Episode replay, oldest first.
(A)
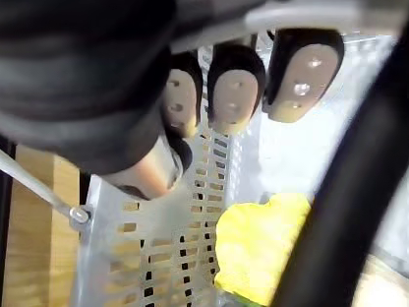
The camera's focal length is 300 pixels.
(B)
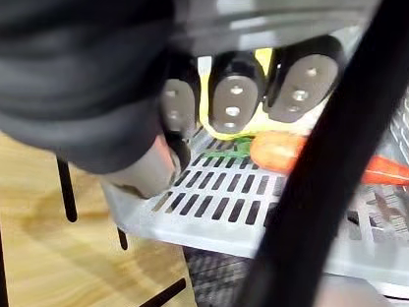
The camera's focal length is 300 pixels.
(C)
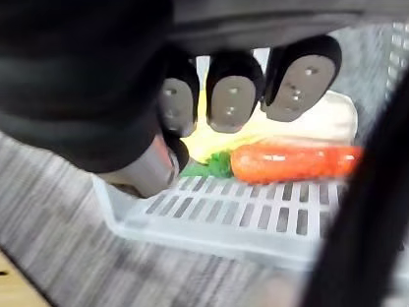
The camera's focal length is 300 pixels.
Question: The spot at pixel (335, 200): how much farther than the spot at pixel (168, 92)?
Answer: around 7.6 inches

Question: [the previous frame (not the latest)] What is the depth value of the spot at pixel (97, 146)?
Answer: around 2.7 inches

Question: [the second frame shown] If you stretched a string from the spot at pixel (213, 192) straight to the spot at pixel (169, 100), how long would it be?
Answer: around 8.7 inches

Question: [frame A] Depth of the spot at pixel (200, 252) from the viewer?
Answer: around 12.8 inches

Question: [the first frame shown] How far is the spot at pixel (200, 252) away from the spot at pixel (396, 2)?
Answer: around 11.7 inches

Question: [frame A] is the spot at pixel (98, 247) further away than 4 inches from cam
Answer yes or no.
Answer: yes

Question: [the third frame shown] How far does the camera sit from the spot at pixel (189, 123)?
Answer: around 4.3 inches

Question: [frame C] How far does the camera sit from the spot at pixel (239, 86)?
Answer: around 3.7 inches

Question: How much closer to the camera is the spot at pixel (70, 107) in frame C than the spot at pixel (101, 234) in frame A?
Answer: 6.3 inches

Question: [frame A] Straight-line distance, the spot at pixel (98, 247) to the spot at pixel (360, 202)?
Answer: around 8.1 inches

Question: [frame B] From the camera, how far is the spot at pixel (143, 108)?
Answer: around 2.8 inches

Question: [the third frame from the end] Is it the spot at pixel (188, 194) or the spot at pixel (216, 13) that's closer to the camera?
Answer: the spot at pixel (216, 13)

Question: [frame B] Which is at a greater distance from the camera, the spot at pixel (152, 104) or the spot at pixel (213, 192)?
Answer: the spot at pixel (213, 192)

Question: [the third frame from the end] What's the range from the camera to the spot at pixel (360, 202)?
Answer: around 2.0 inches

